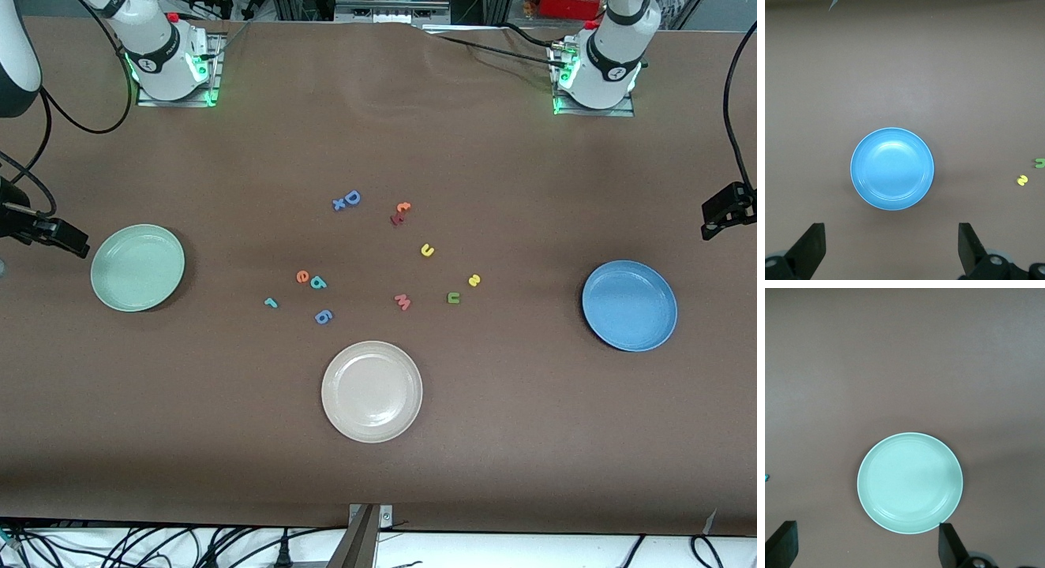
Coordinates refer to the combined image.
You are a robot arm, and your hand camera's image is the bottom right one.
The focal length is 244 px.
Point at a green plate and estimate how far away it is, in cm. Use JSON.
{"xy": [910, 483], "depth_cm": 47.4}
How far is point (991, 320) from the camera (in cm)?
43.3
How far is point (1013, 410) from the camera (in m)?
0.454
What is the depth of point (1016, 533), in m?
0.489
